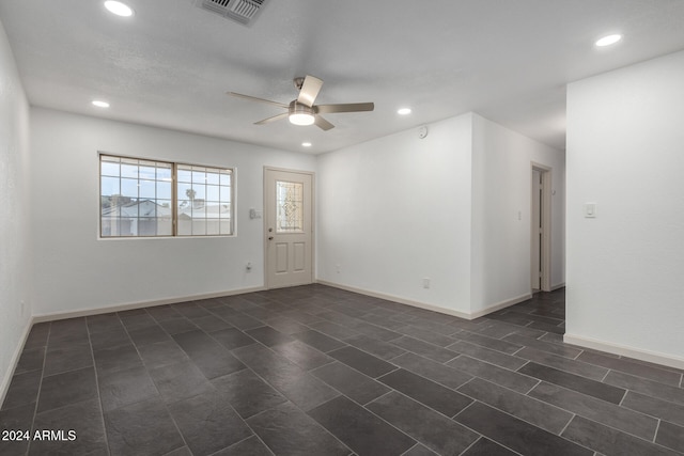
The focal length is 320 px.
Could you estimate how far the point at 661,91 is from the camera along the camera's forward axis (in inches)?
105

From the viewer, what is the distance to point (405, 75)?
2.98 m

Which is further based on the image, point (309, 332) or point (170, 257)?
point (170, 257)

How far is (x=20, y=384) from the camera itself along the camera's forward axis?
92.2 inches

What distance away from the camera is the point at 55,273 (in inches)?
154

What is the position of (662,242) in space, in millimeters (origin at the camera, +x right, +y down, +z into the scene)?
(2607, 122, 2641)

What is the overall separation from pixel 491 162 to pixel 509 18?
2.30 metres

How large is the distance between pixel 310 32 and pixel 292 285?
455 centimetres

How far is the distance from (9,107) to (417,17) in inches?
124

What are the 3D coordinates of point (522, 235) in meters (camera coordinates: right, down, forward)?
(2.70, 0.11, 4.86)

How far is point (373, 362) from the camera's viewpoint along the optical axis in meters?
2.73

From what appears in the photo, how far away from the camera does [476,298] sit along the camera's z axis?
402 cm

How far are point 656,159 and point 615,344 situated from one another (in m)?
1.63

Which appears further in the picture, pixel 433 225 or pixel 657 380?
pixel 433 225

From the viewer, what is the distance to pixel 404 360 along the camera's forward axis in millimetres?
2773

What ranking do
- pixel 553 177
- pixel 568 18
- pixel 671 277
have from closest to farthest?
pixel 568 18 < pixel 671 277 < pixel 553 177

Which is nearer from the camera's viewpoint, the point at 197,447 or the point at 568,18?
the point at 197,447

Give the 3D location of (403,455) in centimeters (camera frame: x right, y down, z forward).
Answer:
(31, 115, 163)

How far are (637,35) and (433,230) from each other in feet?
8.64

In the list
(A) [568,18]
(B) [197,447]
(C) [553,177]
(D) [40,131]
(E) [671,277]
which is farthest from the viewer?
(C) [553,177]

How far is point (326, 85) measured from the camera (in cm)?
321

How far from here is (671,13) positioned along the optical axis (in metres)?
2.11

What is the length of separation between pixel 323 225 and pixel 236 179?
184cm
